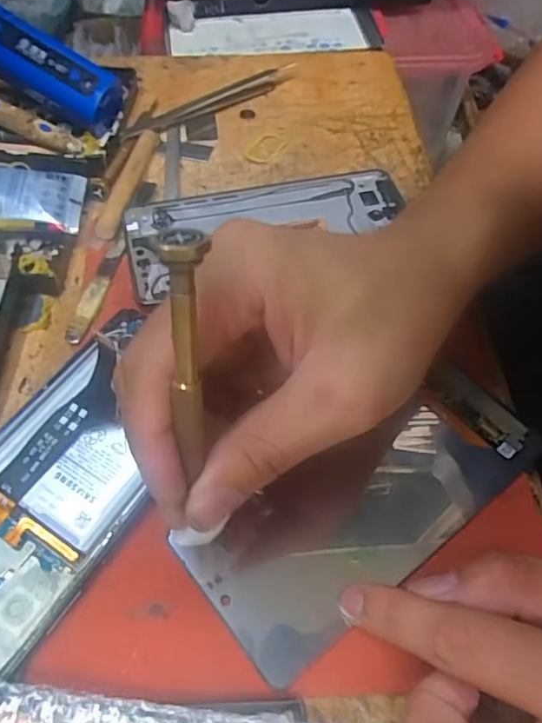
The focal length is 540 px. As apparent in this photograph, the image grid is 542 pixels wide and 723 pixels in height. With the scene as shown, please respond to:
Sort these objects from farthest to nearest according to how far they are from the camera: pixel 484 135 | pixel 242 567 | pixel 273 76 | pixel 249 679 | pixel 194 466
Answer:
pixel 273 76, pixel 484 135, pixel 242 567, pixel 249 679, pixel 194 466

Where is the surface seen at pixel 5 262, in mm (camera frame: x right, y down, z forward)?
(-133, -50, 263)

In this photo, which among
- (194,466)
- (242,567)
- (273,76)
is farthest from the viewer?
(273,76)

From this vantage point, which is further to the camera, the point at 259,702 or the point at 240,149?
the point at 240,149

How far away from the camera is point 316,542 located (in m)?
0.223

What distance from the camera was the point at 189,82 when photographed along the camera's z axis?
41.6cm

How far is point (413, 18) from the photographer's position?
547mm

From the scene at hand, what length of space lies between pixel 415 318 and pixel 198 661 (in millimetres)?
144

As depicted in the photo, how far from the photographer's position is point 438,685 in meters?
0.173

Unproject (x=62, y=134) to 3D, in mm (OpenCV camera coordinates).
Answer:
(-128, -138, 327)

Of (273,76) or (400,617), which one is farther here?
(273,76)

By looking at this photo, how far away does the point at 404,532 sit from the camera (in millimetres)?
227

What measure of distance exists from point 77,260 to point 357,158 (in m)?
0.195

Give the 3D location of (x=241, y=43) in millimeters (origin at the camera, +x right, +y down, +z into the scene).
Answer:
(-28, -280, 496)

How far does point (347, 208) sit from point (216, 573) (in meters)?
0.218

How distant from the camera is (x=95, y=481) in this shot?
0.711 ft

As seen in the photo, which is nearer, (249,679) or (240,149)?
(249,679)

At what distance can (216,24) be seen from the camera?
0.507 metres

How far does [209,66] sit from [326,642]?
409 millimetres

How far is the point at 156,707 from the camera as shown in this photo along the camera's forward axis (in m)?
0.164

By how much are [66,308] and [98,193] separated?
0.278ft

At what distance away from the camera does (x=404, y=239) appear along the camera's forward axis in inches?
7.67

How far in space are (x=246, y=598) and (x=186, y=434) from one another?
0.266 feet
